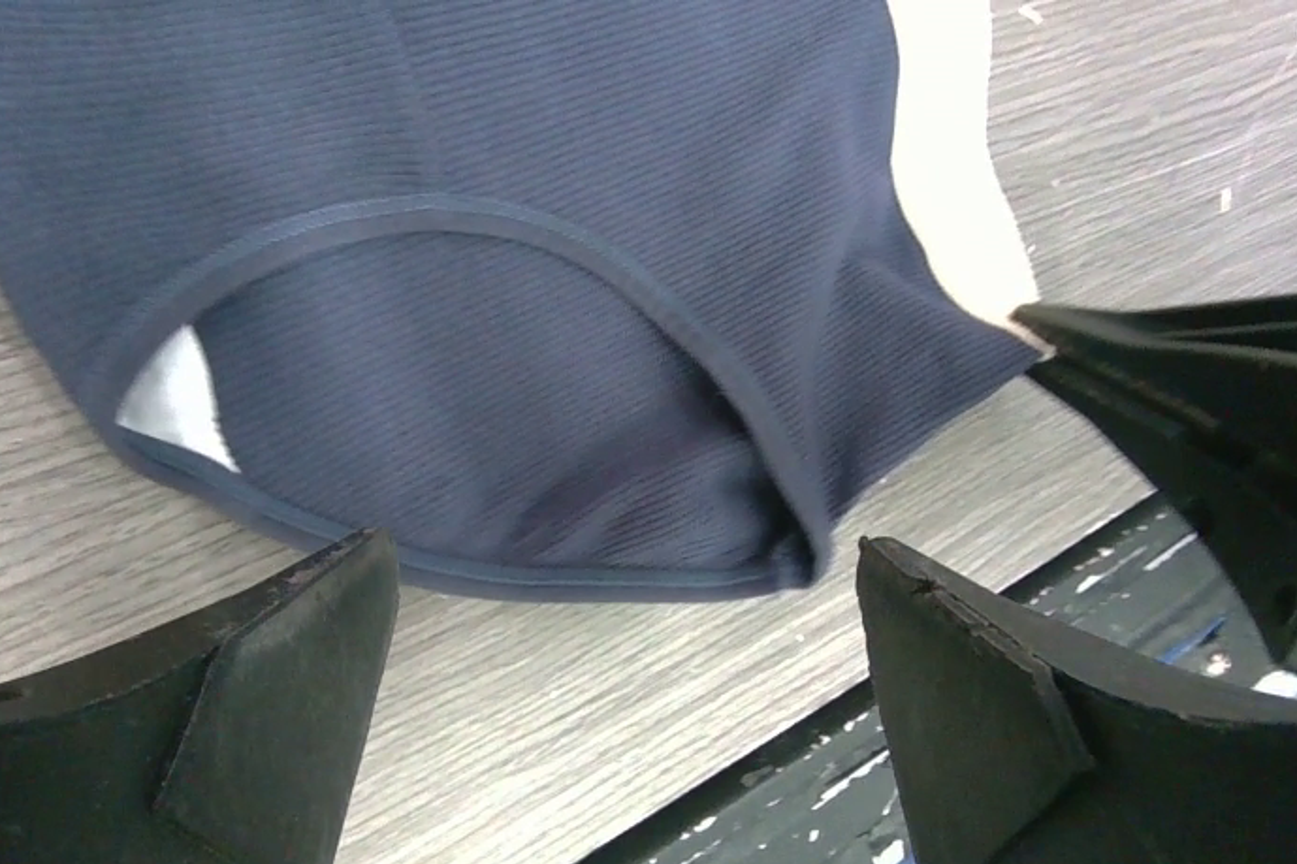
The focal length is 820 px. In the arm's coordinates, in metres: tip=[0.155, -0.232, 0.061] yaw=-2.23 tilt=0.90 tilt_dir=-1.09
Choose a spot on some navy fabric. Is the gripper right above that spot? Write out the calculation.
Navy fabric: at (512, 226)
Spot straight below the gripper: (533, 519)
Offset right in the picture ≈ -0.007 m
Offset up in the picture ≈ 0.066 m
Picture right, in the arm's axes = (cos(yaw), sin(yaw)) = (cos(-2.23), sin(-2.23)) = (-0.612, -0.790)
Picture up, in the arm's axes = (-sin(yaw), cos(yaw)) = (0.790, -0.612)
Move = offset right × picture right + offset up × picture up = -0.007 × (-0.612, -0.790) + 0.066 × (0.790, -0.612) = (0.056, -0.035) m
Goal = tip + move = (0.155, -0.232) + (0.056, -0.035) = (0.211, -0.267) m
Distance to move = √(0.056² + (-0.035)²) = 0.066 m
Lined up (within 0.02 m)? 0.066 ≥ 0.02, so no
